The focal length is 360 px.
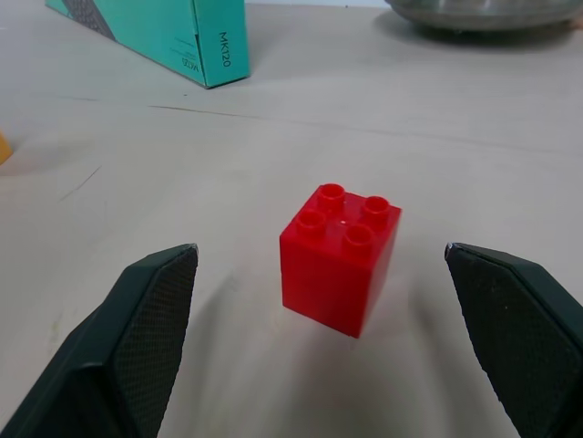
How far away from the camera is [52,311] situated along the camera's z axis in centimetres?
12.8

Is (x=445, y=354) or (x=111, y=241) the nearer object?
(x=445, y=354)

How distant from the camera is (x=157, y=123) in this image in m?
0.240

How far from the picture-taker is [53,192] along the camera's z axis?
18.5 centimetres

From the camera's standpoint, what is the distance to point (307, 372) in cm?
10.7

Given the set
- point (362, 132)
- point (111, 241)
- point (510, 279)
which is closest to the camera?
point (510, 279)

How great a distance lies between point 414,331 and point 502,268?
47 mm

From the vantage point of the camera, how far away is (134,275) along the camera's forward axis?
0.240ft

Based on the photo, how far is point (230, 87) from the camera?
0.924 ft

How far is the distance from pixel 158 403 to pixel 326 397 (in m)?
0.049

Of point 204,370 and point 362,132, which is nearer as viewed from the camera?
point 204,370

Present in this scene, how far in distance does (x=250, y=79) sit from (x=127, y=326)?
0.868ft

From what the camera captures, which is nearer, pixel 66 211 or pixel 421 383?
pixel 421 383

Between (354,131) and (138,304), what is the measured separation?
17.7cm

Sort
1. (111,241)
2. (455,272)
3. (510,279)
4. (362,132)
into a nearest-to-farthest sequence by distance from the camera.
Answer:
1. (510,279)
2. (455,272)
3. (111,241)
4. (362,132)

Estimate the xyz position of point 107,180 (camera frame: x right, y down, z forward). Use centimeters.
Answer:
(-9.5, -2.0, 19.1)

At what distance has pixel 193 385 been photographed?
0.105 metres

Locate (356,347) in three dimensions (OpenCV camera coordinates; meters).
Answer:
(0.022, 0.040, 0.112)

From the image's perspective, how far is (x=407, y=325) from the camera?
0.380ft

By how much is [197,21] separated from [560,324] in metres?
0.274

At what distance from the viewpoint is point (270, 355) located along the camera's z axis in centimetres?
11.1

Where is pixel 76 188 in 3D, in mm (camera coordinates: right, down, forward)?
(-110, -16, 188)
